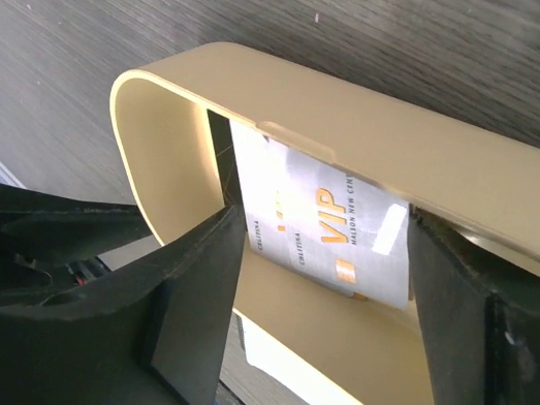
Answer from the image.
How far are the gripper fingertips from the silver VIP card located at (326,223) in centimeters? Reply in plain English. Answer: Distance from the fingertips to the silver VIP card located at (326,223): 2 centimetres.
